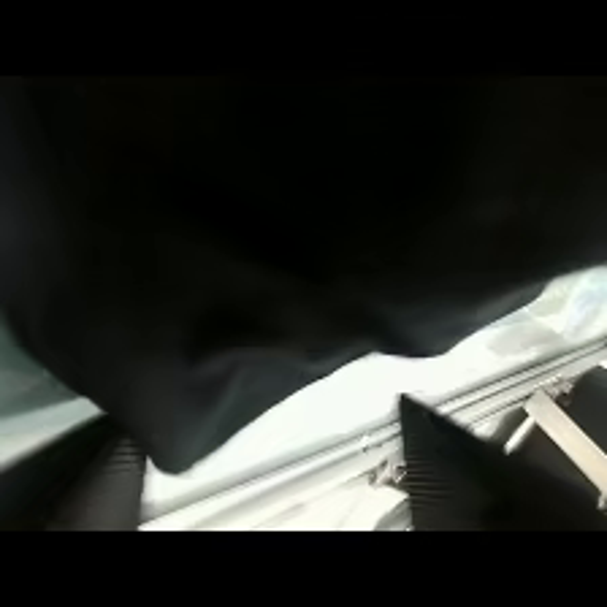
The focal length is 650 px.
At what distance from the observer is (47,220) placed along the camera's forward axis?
4.63 inches

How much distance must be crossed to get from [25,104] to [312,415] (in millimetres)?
167

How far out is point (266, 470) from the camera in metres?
0.25

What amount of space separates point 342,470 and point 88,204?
216mm

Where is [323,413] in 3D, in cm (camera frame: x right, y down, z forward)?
(1.6, 3.8, 24.9)

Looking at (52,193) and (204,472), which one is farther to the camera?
(204,472)

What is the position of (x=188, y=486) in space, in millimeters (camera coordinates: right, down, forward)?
(-32, 58, 219)

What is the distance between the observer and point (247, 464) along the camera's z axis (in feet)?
0.78

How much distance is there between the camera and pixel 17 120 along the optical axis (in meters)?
0.10

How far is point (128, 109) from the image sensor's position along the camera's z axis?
0.376ft

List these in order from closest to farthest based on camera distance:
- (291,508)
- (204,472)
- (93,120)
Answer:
(93,120) < (204,472) < (291,508)

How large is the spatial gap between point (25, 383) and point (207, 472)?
9.4cm

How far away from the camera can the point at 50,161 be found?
11.2 cm

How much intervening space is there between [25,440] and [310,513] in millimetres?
191

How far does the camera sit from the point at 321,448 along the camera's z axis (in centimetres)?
27.0

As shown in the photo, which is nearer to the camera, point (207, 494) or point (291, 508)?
point (207, 494)

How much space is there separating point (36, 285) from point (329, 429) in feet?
0.53

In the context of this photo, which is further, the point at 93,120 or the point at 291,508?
the point at 291,508

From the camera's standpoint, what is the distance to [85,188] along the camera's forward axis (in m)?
0.12

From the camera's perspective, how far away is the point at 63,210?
119 millimetres

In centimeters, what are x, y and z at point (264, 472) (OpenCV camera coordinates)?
(-0.7, 6.1, 25.0)

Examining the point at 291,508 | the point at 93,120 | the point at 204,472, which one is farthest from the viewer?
the point at 291,508
